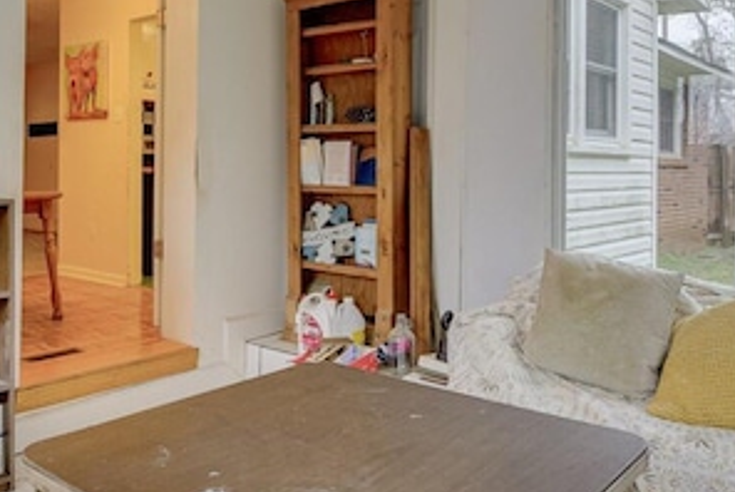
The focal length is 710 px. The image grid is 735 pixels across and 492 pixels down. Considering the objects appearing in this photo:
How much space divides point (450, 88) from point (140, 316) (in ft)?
8.02

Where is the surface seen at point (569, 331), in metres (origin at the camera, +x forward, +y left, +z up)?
(2.72, -0.73, -0.30)

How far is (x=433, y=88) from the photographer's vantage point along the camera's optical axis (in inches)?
149

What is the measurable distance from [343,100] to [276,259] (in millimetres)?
1055

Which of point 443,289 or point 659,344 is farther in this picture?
point 443,289

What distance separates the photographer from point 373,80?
4069 millimetres

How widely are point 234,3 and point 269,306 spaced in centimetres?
182

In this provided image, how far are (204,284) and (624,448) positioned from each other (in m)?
2.82

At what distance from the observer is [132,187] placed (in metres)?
5.49

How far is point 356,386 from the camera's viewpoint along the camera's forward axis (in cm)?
186

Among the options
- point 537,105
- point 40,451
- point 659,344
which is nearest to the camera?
point 40,451

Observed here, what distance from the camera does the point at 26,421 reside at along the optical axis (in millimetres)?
3091

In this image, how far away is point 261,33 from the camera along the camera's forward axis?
13.5 ft

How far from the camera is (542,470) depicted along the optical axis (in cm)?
140

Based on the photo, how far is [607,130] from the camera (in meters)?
3.63

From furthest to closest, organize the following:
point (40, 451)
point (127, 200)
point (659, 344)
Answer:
point (127, 200) > point (659, 344) > point (40, 451)

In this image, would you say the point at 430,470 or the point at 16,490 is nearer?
the point at 430,470

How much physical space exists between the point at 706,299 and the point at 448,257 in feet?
4.28

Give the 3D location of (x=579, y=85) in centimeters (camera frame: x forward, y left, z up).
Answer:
(355, -104, 81)

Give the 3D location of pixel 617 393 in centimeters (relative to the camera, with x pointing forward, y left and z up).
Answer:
(258, -84, -49)

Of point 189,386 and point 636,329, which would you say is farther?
point 189,386

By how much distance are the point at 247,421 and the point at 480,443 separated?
0.49 metres

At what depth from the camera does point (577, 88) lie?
3.54m
